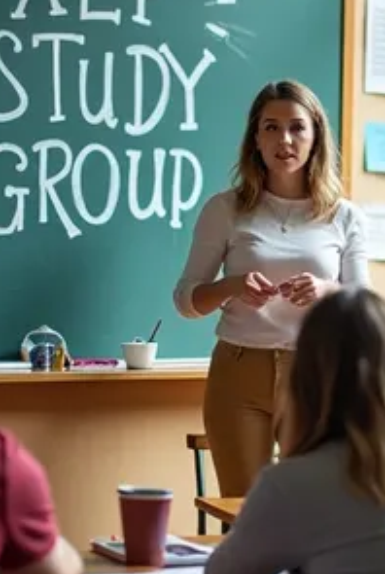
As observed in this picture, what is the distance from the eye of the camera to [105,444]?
17.9 ft

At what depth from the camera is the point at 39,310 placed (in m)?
5.30

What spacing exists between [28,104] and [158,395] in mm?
958

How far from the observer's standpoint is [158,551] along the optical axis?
10.2 ft

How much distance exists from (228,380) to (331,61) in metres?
1.33

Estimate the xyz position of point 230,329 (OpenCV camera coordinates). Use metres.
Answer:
(0.11, 0.12, 5.15)

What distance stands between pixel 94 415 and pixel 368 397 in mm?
2870

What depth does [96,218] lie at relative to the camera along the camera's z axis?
17.8 ft

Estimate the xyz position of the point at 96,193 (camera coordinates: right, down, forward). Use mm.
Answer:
(-280, -272, 5429)

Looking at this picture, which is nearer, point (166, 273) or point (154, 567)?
point (154, 567)

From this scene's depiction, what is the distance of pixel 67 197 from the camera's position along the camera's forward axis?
537cm

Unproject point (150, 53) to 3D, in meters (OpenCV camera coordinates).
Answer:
(-0.12, -0.69, 5.53)

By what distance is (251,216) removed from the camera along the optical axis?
5162mm

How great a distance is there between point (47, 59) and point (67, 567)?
9.65 ft

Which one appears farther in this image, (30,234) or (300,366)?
(30,234)

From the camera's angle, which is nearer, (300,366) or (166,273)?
(300,366)

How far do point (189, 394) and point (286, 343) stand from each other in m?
0.60

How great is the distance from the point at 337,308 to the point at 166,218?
2998 mm

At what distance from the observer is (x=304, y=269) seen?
16.8 ft

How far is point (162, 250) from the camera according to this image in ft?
18.3

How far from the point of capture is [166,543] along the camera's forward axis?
10.7ft
